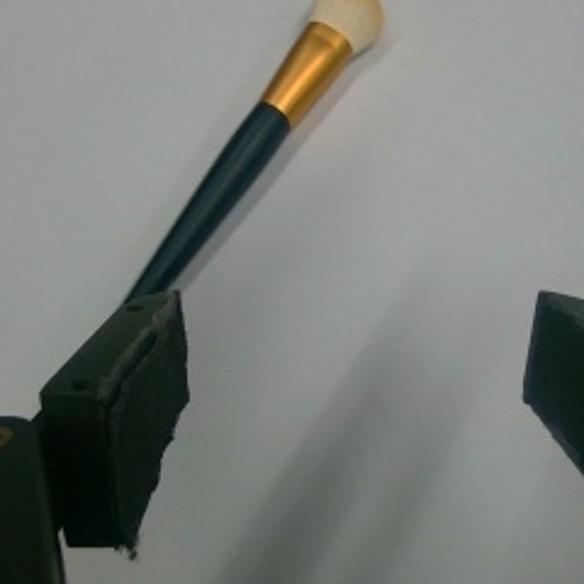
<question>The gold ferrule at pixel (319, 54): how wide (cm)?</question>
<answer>2.0 centimeters</answer>
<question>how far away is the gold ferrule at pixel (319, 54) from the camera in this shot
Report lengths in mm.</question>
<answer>213 millimeters</answer>
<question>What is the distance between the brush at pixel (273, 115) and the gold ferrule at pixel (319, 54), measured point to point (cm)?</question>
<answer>3.4 centimeters</answer>
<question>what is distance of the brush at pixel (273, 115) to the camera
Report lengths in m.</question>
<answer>0.204 meters</answer>
